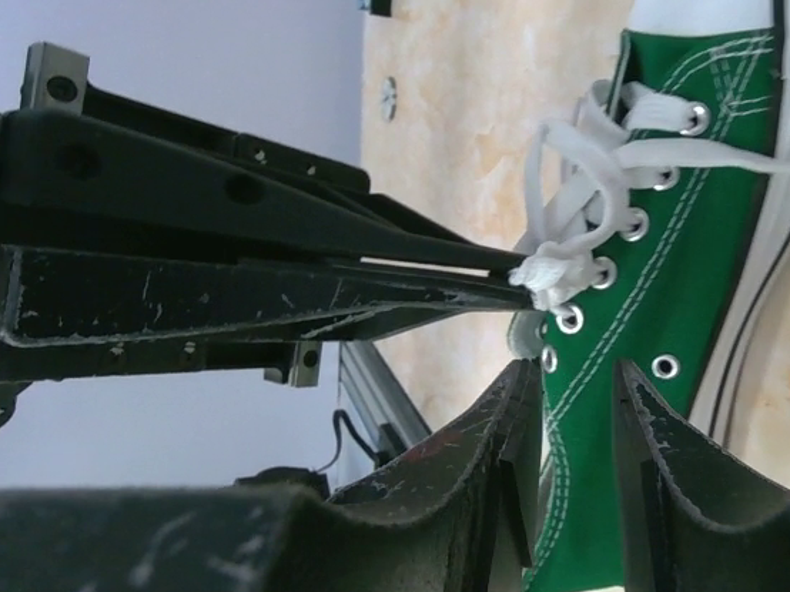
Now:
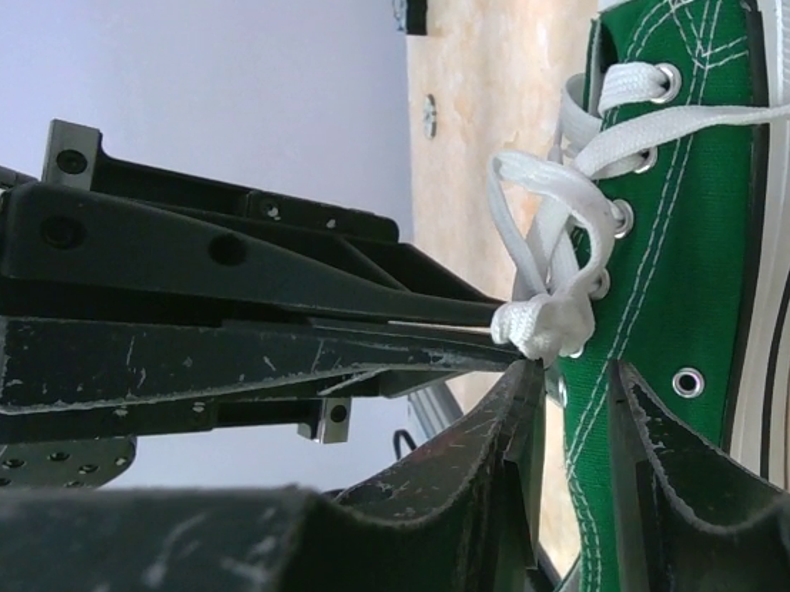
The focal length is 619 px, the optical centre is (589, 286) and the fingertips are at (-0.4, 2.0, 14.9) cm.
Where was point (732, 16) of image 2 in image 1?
[761, 77]
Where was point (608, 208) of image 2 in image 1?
[627, 207]
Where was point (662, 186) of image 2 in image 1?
[676, 204]
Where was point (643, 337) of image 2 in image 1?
[635, 325]
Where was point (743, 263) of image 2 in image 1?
[729, 273]
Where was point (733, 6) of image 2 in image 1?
[764, 69]
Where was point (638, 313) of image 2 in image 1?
[637, 304]
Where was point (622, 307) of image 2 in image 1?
[624, 298]
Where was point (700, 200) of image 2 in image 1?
[706, 222]
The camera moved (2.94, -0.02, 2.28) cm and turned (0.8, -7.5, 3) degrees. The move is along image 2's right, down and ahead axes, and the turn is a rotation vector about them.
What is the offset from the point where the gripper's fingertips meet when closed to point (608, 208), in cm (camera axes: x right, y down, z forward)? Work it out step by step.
Match in image 1: (627, 207)
Lens distortion: small
With the camera's turn undone = (627, 207) rotated by (-0.8, 7.5, -3) degrees = (705, 211)
Disparity in x = 705 - 608 = 97 px
Pixels from centre = 705 - 589 = 116 px
Depth = (focal length · move right - pixels from centre · move ahead) / disparity = (619 · 2.94 - 116 · 2.28) / 97 = (1819.86 - 264.48) / 97 = 1555.38 / 97 = 16.0 cm
Right of the camera = (x - centre x) · depth / focal length = (608 - 589) · 16.0 / 619 = 0.5 cm
Down from the camera = (y - centre y) · depth / focal length = (208 - 286) · 16.0 / 619 = -2.0 cm
Offset = (right, down, depth) - fingertips = (0.5, -2.0, 16.0) - (-0.4, 2.0, 14.9) = (0.9, -4.0, 1.1) cm
If I closed now, would that point be between the fingertips? no
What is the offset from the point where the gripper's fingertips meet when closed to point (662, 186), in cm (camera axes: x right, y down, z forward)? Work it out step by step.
Match in image 1: (676, 204)
Lens distortion: small
With the camera's turn undone = (676, 204) rotated by (-0.8, 7.5, -3) degrees = (756, 204)
Disparity in x = 756 - 662 = 94 px
Pixels from centre = 756 - 589 = 167 px
Depth = (focal length · move right - pixels from centre · move ahead) / disparity = (619 · 2.94 - 167 · 2.28) / 94 = (1819.86 - 380.76) / 94 = 1439.1 / 94 = 15.3 cm
Right of the camera = (x - centre x) · depth / focal length = (662 - 589) · 15.3 / 619 = 1.8 cm
Down from the camera = (y - centre y) · depth / focal length = (186 - 286) · 15.3 / 619 = -2.5 cm
Offset = (right, down, depth) - fingertips = (1.8, -2.5, 15.3) - (-0.4, 2.0, 14.9) = (2.2, -4.5, 0.4) cm
If I closed now, would that point be between the fingertips? no
